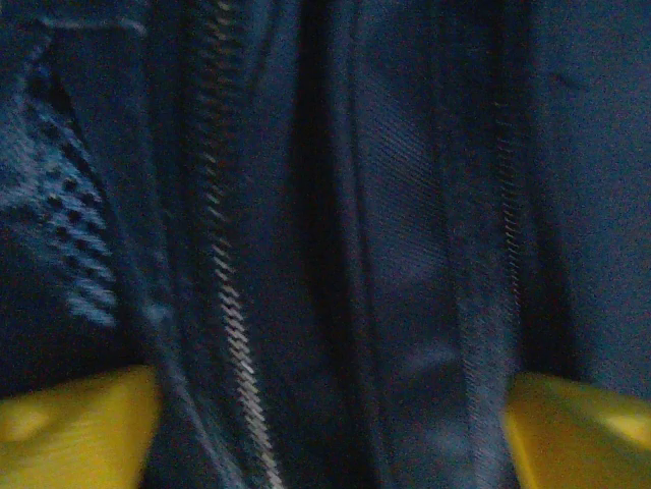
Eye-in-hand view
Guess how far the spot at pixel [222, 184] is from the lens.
80 millimeters

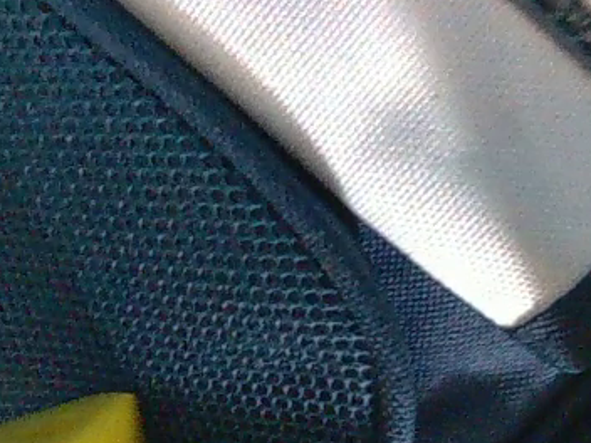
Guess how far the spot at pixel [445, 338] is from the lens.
95 millimeters

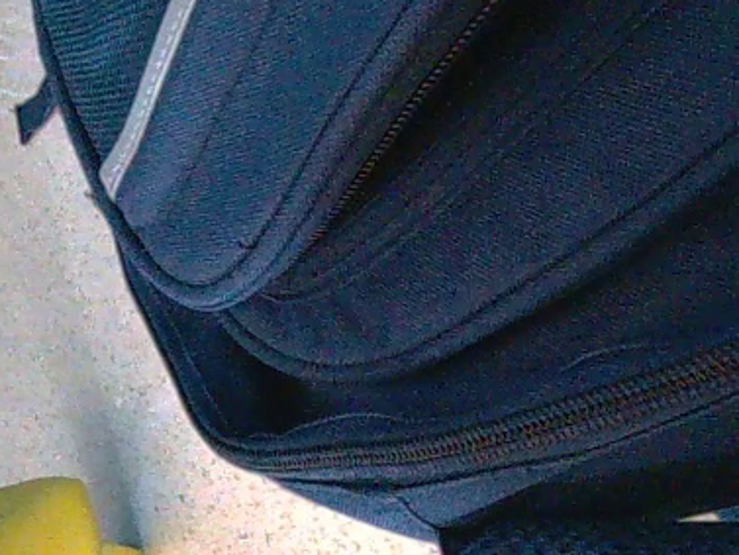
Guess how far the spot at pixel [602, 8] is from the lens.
116 millimeters

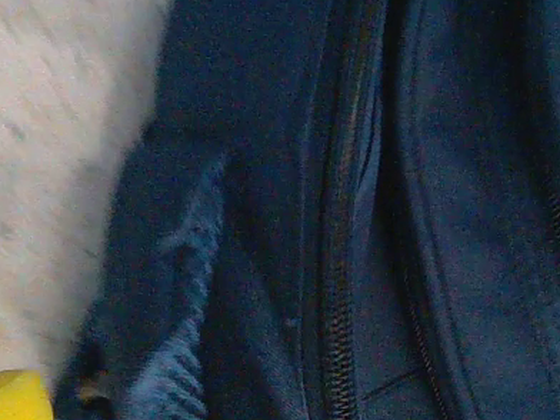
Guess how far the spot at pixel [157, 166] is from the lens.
152 millimeters

